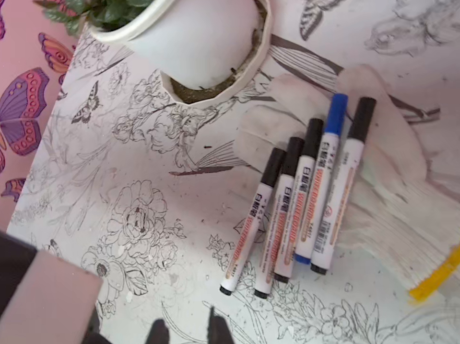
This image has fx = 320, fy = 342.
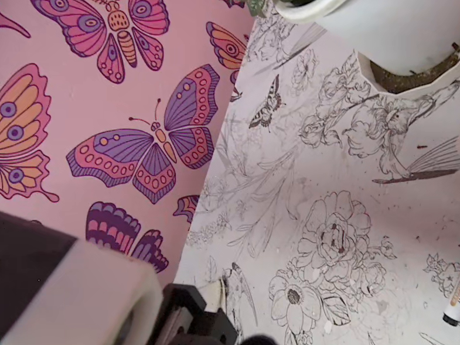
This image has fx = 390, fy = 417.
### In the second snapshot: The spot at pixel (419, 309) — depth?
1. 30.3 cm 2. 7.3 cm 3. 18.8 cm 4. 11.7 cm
1.

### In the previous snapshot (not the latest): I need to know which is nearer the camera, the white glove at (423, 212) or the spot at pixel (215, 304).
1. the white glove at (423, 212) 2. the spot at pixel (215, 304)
1.

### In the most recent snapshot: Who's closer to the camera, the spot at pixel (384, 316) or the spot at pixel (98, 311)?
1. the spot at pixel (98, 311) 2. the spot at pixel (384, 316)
1.

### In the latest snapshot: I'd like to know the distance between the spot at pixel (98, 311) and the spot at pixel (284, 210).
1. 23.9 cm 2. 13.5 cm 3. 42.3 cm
3.

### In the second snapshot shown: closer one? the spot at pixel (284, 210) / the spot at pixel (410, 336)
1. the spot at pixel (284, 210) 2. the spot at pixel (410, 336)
2.

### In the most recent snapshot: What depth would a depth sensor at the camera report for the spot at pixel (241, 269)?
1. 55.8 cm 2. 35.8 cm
1.

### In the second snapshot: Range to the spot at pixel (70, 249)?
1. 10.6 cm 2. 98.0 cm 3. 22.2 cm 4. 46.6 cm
1.

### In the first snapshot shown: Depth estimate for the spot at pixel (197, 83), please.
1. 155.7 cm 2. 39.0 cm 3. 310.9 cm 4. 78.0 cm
2.

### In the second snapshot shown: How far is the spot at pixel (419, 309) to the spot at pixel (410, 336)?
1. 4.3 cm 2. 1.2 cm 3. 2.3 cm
3.

